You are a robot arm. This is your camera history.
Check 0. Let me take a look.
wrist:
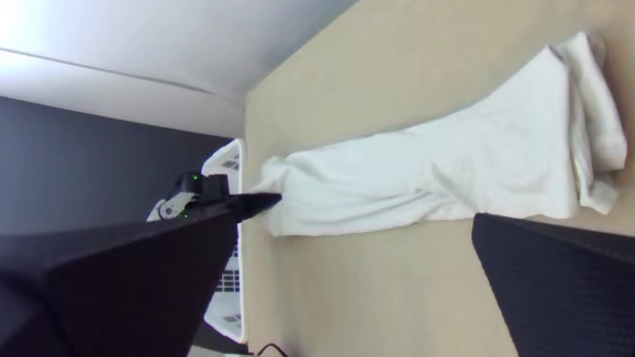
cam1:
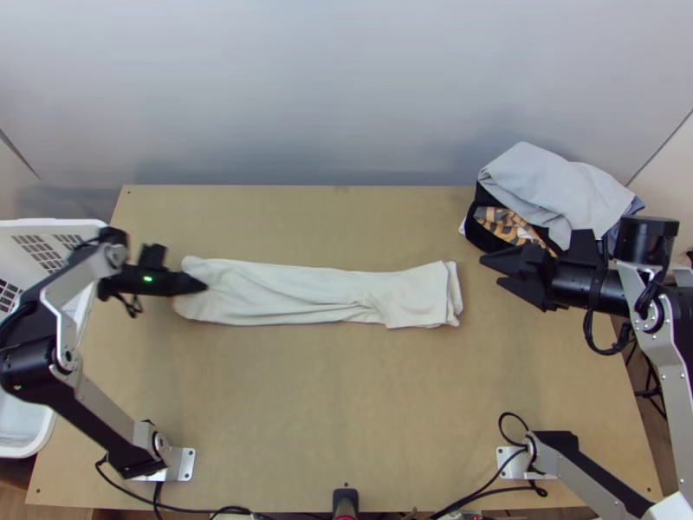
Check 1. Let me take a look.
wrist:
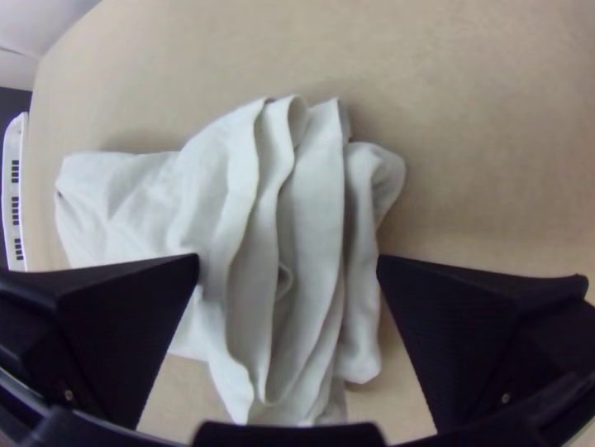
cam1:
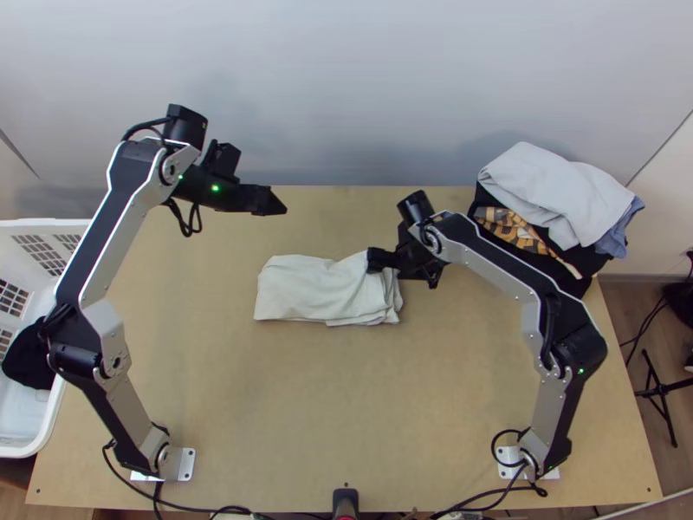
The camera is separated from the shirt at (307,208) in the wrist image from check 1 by 10.7 centimeters.
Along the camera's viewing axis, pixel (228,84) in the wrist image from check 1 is 17.2 centimeters out.
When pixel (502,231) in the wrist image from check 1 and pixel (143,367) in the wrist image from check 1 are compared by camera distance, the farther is pixel (502,231) in the wrist image from check 1.
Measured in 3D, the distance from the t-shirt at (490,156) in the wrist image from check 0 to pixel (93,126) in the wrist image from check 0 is 180.0 centimeters.
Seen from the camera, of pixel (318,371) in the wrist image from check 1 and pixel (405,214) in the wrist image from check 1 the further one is pixel (405,214) in the wrist image from check 1.
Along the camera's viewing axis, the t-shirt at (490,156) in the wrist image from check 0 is 38.0 centimeters out.
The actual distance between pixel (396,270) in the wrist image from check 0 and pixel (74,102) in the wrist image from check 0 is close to 162.0 centimeters.
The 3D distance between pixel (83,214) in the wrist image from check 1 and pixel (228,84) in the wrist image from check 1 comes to 14.3 centimeters.
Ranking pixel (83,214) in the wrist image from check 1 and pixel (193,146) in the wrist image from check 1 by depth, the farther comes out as pixel (83,214) in the wrist image from check 1.
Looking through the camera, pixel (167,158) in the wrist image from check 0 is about 182.5 centimeters away.
